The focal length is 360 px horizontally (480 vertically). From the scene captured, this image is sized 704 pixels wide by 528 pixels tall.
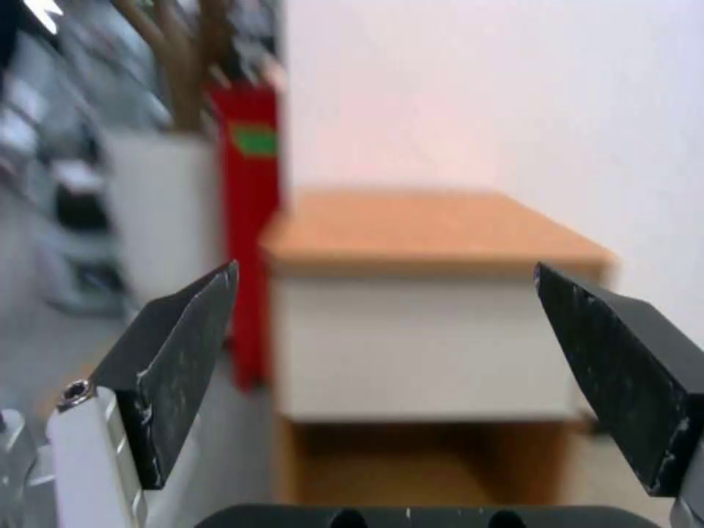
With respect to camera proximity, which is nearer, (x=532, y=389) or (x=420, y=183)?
(x=532, y=389)

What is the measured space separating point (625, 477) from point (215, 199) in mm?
1091

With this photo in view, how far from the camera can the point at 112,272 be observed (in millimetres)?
1241

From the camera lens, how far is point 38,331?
1.169 m

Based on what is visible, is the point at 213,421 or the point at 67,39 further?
the point at 67,39

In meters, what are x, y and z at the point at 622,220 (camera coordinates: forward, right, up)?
(0.719, 0.544, 0.064)

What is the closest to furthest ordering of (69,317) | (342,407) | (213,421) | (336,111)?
(342,407) → (336,111) → (213,421) → (69,317)

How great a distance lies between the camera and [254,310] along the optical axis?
901 mm

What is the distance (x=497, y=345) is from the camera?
0.414m

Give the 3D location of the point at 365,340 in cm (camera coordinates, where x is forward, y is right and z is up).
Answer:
(40.6, 1.5, -6.5)

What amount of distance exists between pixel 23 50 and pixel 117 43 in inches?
14.47

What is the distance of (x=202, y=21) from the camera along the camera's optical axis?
36.85 inches

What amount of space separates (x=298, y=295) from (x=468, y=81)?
0.455m

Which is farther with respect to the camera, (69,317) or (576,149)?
(69,317)

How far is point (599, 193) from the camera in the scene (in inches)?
27.68

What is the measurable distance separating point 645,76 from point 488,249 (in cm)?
52.4

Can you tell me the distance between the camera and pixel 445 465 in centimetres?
67.3

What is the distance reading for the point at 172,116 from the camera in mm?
1016

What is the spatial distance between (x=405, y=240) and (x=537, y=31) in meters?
0.439

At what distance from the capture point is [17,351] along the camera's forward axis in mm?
1082

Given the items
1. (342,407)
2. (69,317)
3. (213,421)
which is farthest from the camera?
(69,317)

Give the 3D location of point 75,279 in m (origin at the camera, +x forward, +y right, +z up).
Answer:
(1.227, -0.948, -0.042)

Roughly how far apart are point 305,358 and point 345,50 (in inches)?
16.52
